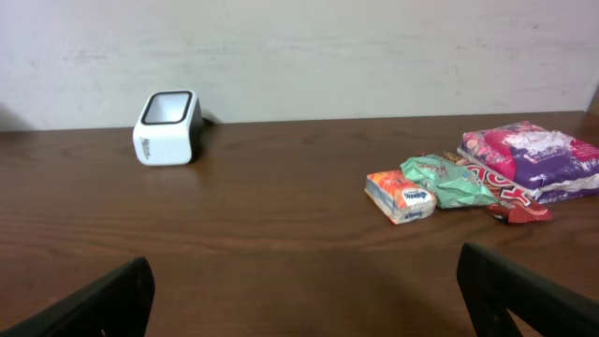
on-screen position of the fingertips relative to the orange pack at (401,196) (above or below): Below.
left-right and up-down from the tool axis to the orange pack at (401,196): Right by 12 cm, down by 10 cm.
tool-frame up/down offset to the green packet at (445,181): Down by 9 cm.
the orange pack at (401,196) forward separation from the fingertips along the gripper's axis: 23 cm.
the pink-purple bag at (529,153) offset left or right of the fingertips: Right by 28 cm.
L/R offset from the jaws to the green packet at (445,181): Right by 17 cm.
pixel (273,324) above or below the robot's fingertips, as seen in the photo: Below.
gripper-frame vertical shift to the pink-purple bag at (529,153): Down by 6 cm.
